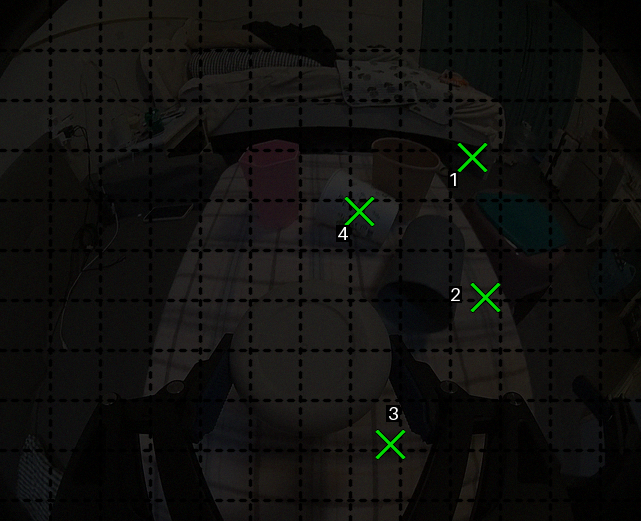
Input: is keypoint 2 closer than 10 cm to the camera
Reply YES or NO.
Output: NO.
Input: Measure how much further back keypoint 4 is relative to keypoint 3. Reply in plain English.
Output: The offset in depth of keypoint 4 relative to keypoint 3 is 9.4 cm.
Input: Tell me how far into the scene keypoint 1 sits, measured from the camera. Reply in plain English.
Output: In camera coordinates, keypoint 1 has a depth of 135.6 cm.
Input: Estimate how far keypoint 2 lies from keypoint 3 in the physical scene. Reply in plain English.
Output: The vector from keypoint 3 to keypoint 2 has a length of 19.3 cm.
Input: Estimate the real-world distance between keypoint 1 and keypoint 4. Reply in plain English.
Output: The 3D distance between keypoint 1 and keypoint 4 comes to 176.1 cm.
